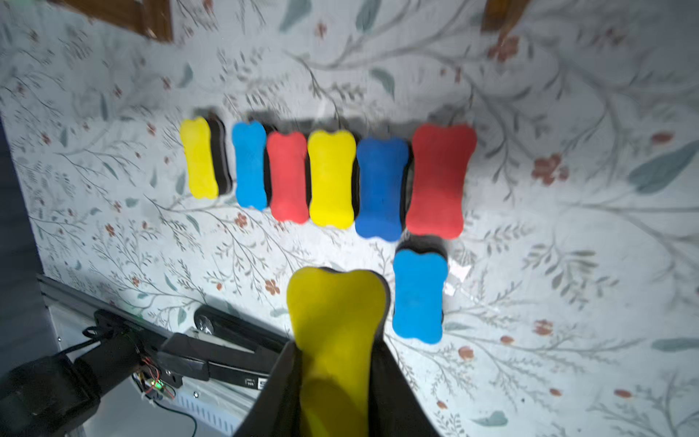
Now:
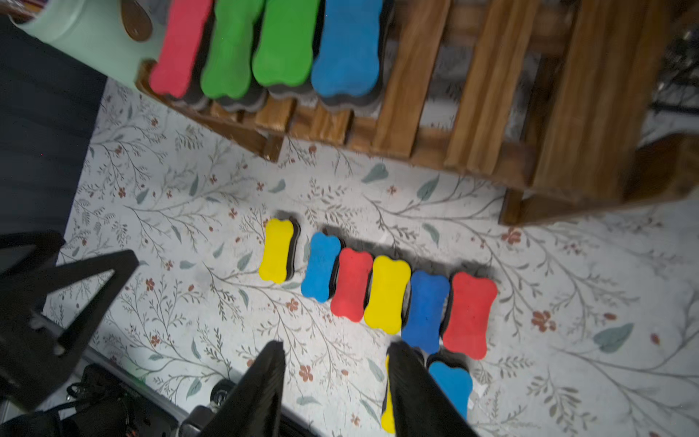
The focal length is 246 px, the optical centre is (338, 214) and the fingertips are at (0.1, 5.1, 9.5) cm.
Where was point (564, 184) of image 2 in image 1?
out of view
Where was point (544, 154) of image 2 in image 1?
out of view
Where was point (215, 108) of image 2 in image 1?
out of view
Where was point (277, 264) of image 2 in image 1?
[205, 177]
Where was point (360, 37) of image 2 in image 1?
out of view
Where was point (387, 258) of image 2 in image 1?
[323, 132]
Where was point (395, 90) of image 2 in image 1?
out of view
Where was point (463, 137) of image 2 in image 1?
out of view
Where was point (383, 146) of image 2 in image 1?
out of view
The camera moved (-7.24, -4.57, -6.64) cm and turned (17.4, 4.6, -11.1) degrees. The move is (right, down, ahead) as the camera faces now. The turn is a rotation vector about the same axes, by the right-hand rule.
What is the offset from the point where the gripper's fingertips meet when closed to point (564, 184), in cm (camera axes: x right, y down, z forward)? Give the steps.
In image 1: out of view, so can't triangulate
Estimated depth ≈ 11.1 cm
Right of the camera ≈ 10.3 cm
Down from the camera ≈ -1.2 cm
Offset = (right, down, depth) − fingertips = (10.3, -1.2, 11.1) − (0.1, 5.1, 9.5) = (10.2, -6.3, 1.6) cm
If I closed now, would that point be between the fingertips? no
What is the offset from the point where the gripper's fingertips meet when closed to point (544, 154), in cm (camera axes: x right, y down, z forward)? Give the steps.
In image 1: out of view, so can't triangulate
Estimated depth ≈ 11.5 cm
Right of the camera ≈ 9.7 cm
Down from the camera ≈ -2.6 cm
Offset = (right, down, depth) − fingertips = (9.7, -2.6, 11.5) − (0.1, 5.1, 9.5) = (9.6, -7.7, 2.0) cm
If I closed now, would that point be between the fingertips? no
